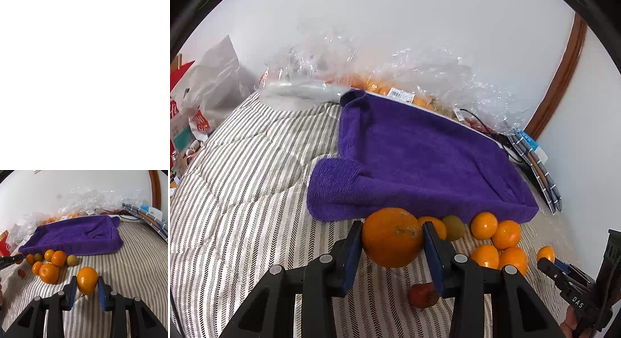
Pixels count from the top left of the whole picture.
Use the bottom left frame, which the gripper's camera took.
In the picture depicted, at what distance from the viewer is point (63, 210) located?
45.1cm

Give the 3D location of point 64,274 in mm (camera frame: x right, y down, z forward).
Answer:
(-43, 44, 166)

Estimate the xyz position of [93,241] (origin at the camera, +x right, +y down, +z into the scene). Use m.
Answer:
(0.022, -0.028, 0.172)

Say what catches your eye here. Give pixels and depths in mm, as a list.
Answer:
- smaller orange (87,280): 101 mm

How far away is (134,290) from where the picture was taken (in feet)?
0.35

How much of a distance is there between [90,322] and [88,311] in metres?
0.02

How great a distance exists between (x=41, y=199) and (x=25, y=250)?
44.7cm

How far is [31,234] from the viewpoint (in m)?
0.45

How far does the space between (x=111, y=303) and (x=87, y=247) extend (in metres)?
0.14

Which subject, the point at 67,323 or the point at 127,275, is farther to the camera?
the point at 127,275

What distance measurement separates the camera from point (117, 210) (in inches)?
13.03

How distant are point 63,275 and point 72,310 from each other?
80 mm

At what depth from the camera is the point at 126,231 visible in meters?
0.26

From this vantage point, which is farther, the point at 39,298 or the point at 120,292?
the point at 120,292

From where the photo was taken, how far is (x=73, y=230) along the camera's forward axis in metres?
0.31

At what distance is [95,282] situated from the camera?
0.10 m

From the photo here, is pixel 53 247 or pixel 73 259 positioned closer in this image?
pixel 73 259

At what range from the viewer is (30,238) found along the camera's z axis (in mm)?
291
